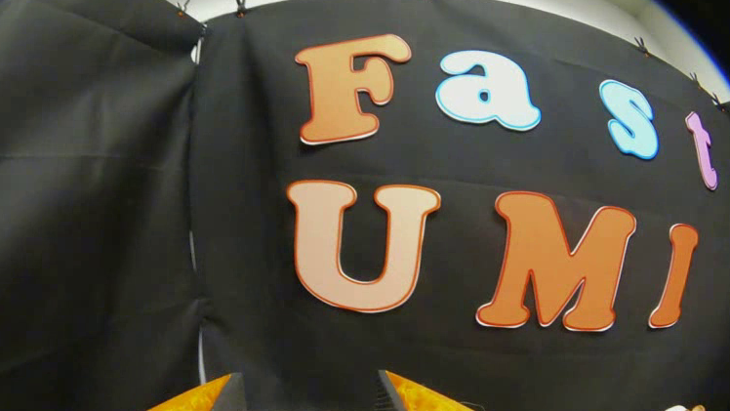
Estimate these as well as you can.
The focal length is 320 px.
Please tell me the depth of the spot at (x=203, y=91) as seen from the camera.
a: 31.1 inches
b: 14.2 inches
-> a
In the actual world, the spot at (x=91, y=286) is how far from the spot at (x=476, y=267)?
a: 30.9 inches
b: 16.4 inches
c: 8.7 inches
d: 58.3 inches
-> a
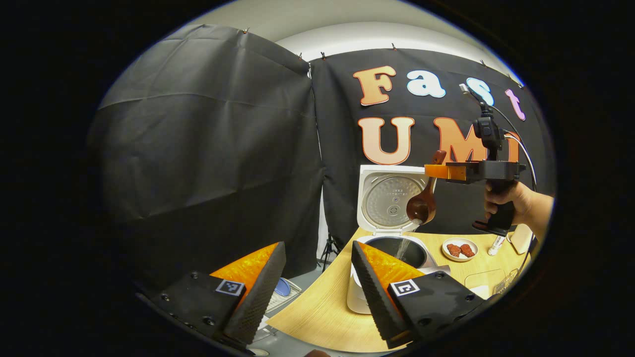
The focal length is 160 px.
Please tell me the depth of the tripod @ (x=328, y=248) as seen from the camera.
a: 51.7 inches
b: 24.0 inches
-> a
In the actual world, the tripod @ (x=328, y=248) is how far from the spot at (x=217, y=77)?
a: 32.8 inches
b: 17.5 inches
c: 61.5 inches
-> c
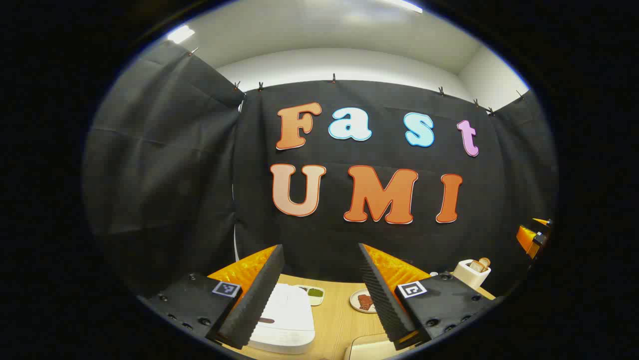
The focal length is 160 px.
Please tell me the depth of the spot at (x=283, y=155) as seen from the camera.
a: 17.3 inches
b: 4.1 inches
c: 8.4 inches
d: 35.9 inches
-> d
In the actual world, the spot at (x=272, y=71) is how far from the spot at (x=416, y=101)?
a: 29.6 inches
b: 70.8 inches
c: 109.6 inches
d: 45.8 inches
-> d
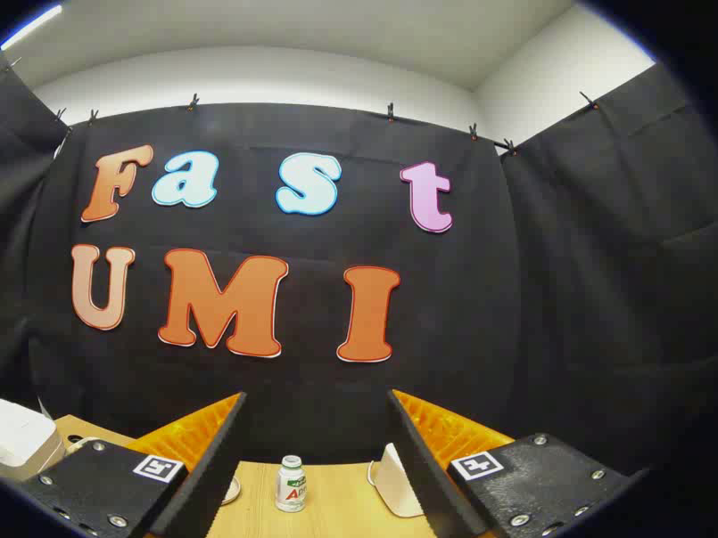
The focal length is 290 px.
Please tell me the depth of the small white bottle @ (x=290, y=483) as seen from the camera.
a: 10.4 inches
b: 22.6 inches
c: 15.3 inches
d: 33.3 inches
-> c
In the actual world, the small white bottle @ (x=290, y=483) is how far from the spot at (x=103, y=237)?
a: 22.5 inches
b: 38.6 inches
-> b
